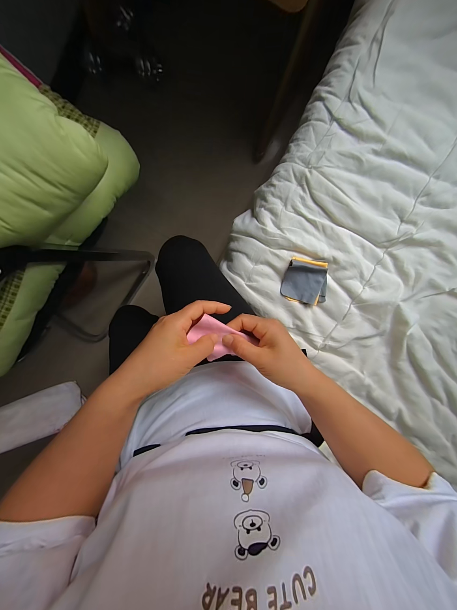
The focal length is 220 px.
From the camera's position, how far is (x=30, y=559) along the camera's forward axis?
17.3cm

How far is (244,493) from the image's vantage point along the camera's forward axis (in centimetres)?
18.6

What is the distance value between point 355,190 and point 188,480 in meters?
0.531

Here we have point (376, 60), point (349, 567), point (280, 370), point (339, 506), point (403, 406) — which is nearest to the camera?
point (349, 567)

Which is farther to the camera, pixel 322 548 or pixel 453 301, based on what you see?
pixel 453 301

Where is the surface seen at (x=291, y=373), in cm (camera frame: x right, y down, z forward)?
(7.0, 7.5, 24.3)

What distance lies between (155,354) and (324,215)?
420 mm

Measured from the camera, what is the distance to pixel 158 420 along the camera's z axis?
313 millimetres

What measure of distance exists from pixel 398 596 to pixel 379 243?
483 mm

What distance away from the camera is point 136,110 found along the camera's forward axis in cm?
93.2

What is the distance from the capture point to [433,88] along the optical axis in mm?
403

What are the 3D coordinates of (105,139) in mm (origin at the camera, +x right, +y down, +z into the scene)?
(-257, -347, 464)

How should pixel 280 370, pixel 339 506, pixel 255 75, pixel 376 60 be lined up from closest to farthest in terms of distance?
pixel 339 506
pixel 280 370
pixel 376 60
pixel 255 75

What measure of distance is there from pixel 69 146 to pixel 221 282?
0.314 metres

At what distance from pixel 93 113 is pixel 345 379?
4.203ft

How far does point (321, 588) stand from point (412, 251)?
0.525m

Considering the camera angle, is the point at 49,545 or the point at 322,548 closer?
the point at 322,548

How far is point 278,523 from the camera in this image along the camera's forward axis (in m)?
0.166

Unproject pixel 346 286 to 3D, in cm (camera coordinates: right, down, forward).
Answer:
(24.8, -3.9, 46.5)

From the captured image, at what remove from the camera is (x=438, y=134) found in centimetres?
40.8

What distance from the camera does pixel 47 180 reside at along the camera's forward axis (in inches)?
11.83

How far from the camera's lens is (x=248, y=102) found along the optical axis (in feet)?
2.554

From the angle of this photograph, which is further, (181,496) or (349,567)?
(181,496)
